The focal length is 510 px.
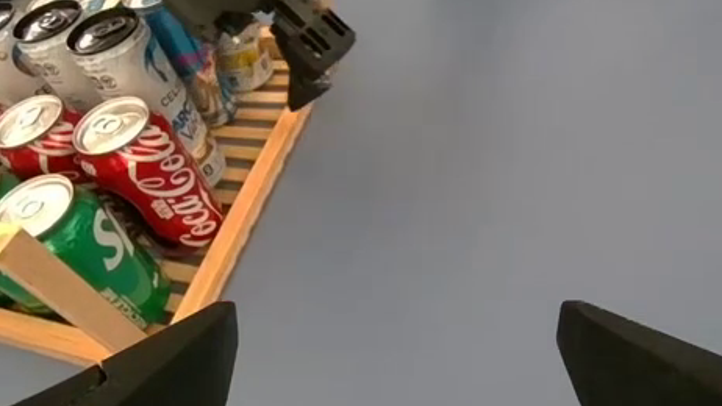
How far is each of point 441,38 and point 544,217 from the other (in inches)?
9.97

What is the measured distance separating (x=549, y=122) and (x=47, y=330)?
419 mm

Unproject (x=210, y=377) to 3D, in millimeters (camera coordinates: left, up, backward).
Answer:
(27, -31, -89)

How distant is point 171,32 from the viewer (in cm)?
39.7

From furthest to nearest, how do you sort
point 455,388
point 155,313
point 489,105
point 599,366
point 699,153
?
1. point 489,105
2. point 699,153
3. point 155,313
4. point 455,388
5. point 599,366

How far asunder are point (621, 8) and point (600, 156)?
21.1 centimetres

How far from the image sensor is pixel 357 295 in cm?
36.0

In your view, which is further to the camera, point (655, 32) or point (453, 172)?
point (655, 32)

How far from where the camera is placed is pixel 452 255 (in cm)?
37.0

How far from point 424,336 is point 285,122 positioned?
0.783 feet

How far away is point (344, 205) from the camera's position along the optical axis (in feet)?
1.366

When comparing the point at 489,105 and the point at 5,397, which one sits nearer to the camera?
the point at 5,397

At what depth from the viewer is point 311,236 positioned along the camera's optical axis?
401 mm

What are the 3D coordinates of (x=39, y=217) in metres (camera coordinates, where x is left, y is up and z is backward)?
(0.180, -0.008, -0.278)

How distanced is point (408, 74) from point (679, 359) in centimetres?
46.5

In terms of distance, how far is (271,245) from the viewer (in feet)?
1.314

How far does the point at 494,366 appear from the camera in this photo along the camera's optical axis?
312 mm

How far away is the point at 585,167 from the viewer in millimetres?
402

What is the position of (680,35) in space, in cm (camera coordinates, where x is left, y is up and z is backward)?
(-29.7, 15.6, -48.3)

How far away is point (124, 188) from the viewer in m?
0.327

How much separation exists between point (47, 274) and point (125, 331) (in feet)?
0.222

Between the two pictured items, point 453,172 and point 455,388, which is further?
point 453,172

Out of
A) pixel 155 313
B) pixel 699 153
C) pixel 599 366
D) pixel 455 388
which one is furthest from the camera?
pixel 699 153
